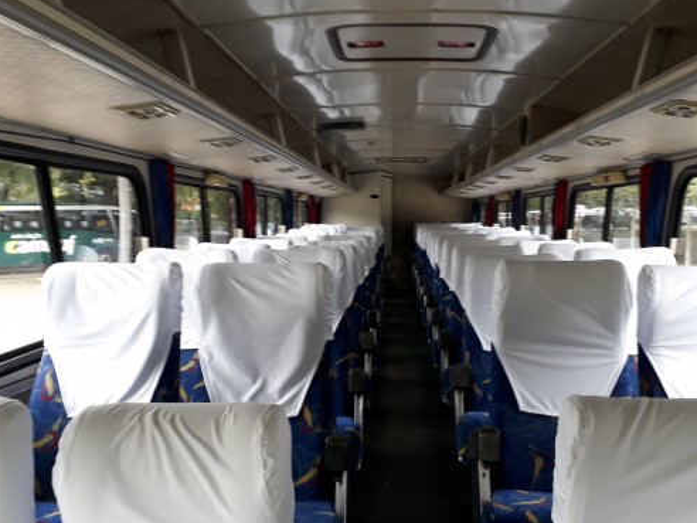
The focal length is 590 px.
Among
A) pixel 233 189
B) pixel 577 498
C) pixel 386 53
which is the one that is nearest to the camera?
pixel 577 498

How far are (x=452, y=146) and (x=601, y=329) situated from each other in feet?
24.8

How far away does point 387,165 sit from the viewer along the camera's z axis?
1360cm

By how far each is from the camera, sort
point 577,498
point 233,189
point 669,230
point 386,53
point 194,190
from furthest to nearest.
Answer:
point 233,189, point 194,190, point 669,230, point 386,53, point 577,498

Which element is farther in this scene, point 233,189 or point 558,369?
point 233,189

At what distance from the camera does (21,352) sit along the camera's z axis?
3962 mm

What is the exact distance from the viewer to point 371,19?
11.8 feet

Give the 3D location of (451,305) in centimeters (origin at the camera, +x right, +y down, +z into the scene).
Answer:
(91, 39, 518)

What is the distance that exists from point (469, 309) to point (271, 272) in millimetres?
1542

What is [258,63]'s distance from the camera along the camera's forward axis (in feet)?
14.9

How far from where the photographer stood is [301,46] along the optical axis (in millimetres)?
4120

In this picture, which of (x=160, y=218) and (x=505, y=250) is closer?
(x=505, y=250)

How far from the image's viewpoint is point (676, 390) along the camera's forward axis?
2.66 m

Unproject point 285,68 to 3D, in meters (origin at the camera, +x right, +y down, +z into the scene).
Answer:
(-0.48, -1.49, 4.69)

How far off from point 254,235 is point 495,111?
17.8ft

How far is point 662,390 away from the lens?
2674 millimetres

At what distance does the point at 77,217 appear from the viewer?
4.99 m

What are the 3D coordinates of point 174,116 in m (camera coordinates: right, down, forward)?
(-1.05, -0.87, 3.70)

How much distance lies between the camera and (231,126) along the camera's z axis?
4097 millimetres

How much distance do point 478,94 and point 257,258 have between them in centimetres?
265

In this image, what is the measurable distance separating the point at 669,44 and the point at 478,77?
1.77 m

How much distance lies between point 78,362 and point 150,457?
6.40 feet

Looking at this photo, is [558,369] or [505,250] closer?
[558,369]
